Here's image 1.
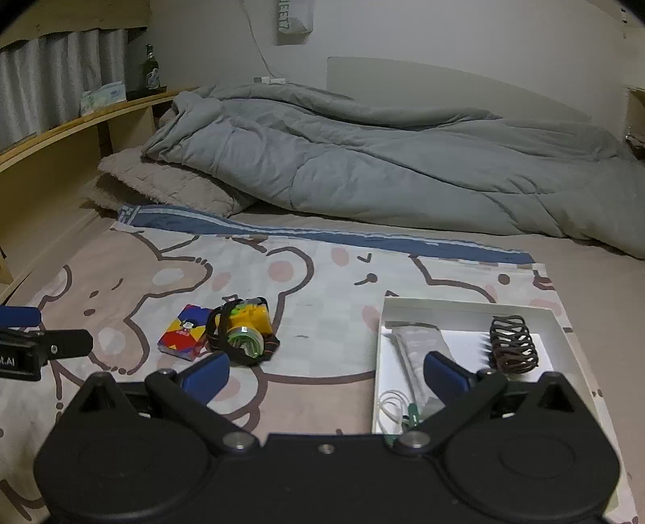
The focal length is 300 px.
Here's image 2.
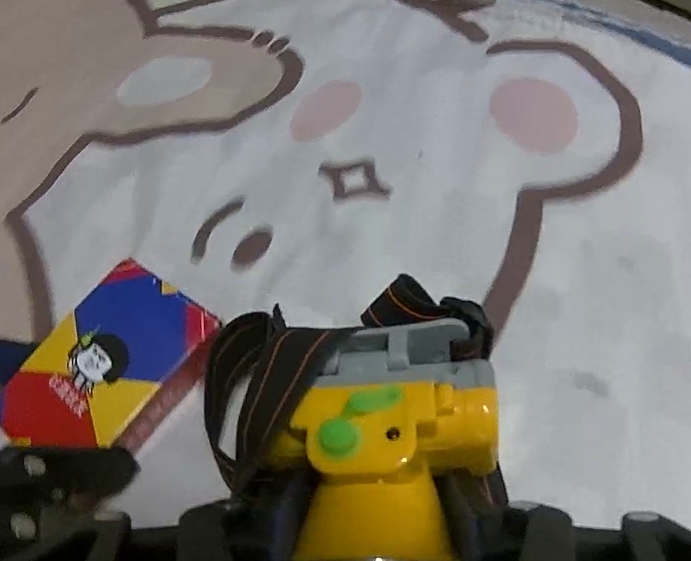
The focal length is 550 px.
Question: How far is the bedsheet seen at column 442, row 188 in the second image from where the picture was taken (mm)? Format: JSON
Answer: {"estimate_mm": 238}

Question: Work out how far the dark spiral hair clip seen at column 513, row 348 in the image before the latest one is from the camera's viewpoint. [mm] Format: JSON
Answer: {"estimate_mm": 309}

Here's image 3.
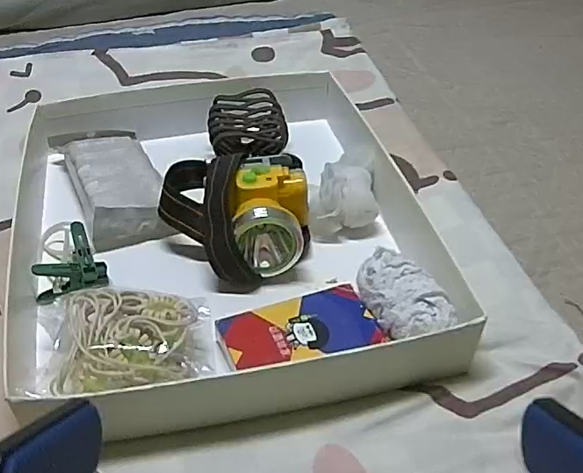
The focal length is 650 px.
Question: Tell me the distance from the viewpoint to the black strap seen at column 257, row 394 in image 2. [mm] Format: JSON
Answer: {"estimate_mm": 132}

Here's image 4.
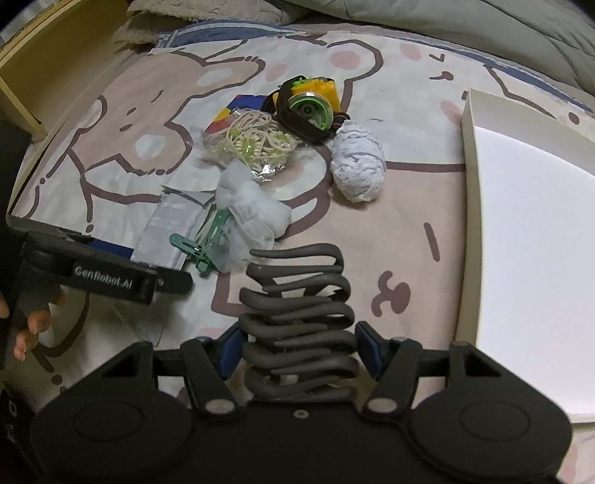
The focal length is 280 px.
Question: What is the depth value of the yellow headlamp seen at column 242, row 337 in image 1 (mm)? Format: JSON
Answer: {"estimate_mm": 344}

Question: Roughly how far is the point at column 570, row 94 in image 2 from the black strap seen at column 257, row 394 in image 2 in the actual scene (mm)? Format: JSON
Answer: {"estimate_mm": 212}

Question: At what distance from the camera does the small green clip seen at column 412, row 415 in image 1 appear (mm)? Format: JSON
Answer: {"estimate_mm": 273}

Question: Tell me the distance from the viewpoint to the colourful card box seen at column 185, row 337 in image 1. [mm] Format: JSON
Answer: {"estimate_mm": 372}

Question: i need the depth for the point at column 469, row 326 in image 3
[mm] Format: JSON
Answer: {"estimate_mm": 352}

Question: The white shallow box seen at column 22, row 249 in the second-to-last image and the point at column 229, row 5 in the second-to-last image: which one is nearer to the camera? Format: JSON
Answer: {"estimate": "white shallow box seen at column 22, row 249 in the second-to-last image"}

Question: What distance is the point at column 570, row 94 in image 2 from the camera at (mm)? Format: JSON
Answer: {"estimate_mm": 246}

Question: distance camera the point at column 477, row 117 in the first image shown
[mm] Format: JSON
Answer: {"estimate_mm": 831}

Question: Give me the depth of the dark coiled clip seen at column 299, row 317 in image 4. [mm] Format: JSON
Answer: {"estimate_mm": 126}

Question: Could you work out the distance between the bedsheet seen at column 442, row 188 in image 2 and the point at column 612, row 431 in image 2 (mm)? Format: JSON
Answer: {"estimate_mm": 124}

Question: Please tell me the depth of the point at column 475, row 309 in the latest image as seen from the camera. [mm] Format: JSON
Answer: {"estimate_mm": 145}

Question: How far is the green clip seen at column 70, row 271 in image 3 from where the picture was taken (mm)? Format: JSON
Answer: {"estimate_mm": 419}

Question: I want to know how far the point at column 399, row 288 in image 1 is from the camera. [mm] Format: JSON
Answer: {"estimate_mm": 461}

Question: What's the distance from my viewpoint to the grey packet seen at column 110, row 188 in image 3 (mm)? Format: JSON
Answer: {"estimate_mm": 480}

